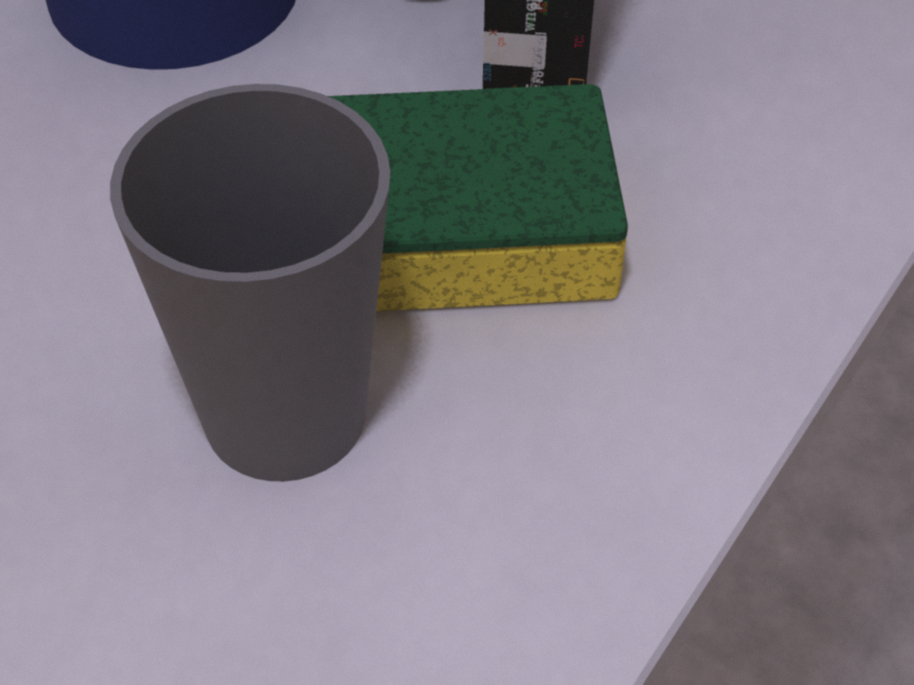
[request] will need to grip the cup, how wide is it
[reply] 7.0 cm
[request] Depth to the cup, please.
[reply] 45.8 cm
[request] Can you estimate how long the cup is?
[reply] 12.2 cm
